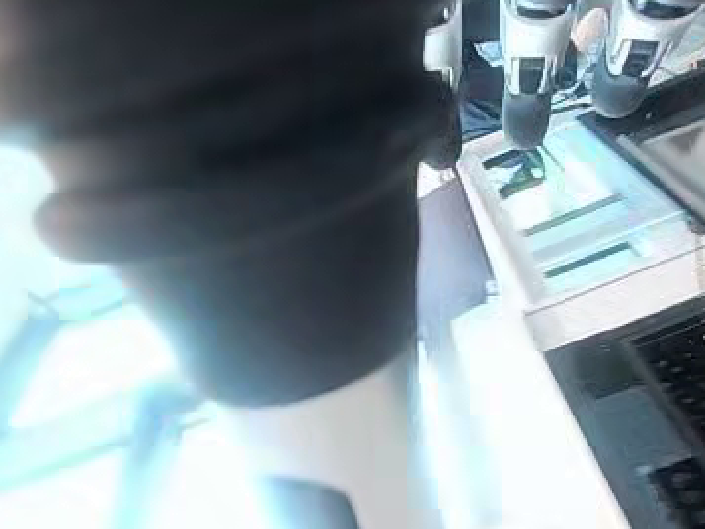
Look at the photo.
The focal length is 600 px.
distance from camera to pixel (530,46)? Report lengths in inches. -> Approx. 5.8 inches.
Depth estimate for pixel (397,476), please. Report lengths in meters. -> Approx. 0.067 meters.
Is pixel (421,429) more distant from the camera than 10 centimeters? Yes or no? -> No.
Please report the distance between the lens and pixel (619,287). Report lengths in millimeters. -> Approx. 893 millimeters.
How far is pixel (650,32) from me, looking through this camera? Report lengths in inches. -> Approx. 5.0 inches.
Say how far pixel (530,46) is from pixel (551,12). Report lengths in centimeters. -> Approx. 1.6 centimeters.
